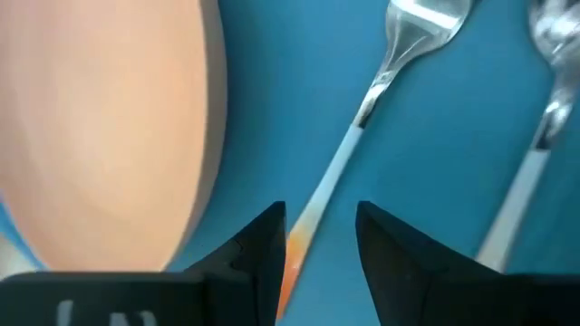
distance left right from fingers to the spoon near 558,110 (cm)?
right: 7.2
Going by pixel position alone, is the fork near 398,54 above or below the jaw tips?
Above.
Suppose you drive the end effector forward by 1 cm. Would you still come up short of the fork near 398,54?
Yes.
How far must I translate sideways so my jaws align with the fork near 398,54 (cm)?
right: 2.8
